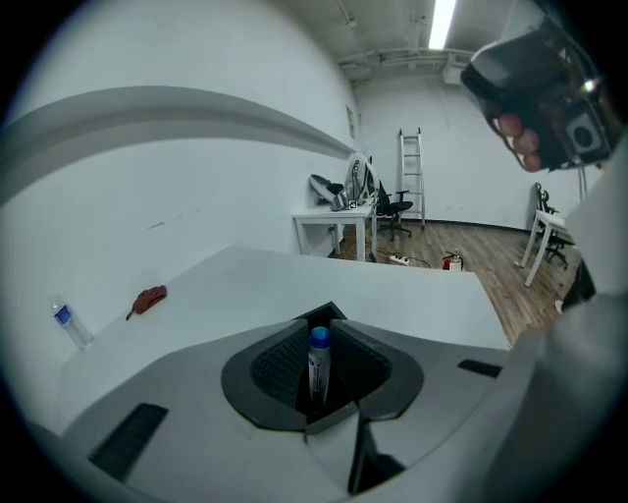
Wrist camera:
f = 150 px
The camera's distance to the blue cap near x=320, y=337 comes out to 9 centimeters.
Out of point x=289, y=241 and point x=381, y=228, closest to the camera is point x=289, y=241.
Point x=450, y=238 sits 191 centimeters from the camera.
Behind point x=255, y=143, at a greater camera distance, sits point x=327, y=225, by 94 centimeters.
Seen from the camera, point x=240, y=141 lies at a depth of 62 centimeters.
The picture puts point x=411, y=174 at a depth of 228 centimeters.
